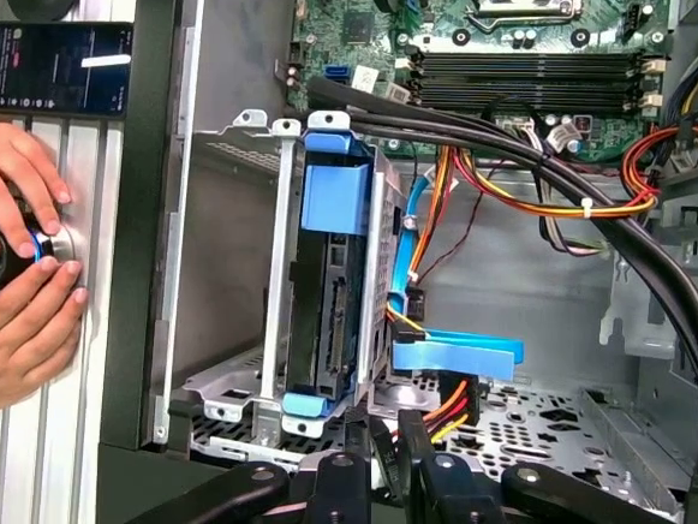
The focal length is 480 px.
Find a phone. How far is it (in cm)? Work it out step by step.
Location: (64, 70)
Edges: (54, 114), (55, 23)
Size in pixels = sqrt((55 - 54)**2 + (114 - 23)**2) = 91 px
True size ~ 7.8 cm
Depth = focal length * true size / size in pixels = 480 * 7.8 / 91 = 41.1 cm
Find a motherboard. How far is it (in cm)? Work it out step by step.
Location: (555, 31)
Edges: (295, 29), (665, 57)
Size in pixels = sqrt((665 - 295)**2 + (57 - 29)**2) = 371 px
True size ~ 24.1 cm
Depth = focal length * true size / size in pixels = 480 * 24.1 / 371 = 31.2 cm
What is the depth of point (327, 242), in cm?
19.4
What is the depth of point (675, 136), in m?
0.270
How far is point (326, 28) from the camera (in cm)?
34.0
